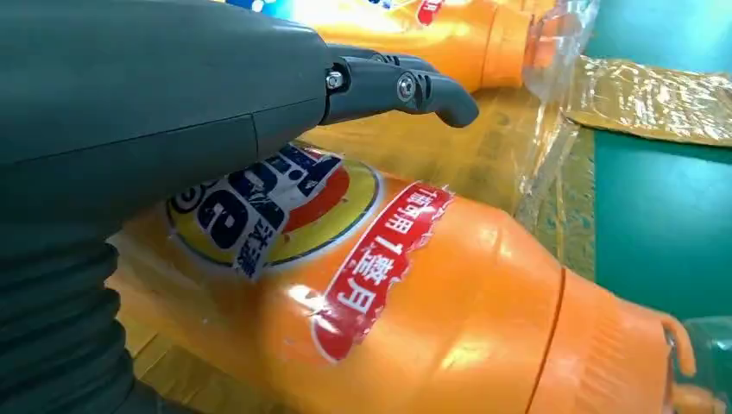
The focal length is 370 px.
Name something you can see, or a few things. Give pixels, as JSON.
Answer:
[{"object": "bottle", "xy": [450, 310]}]

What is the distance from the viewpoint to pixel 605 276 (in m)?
0.139
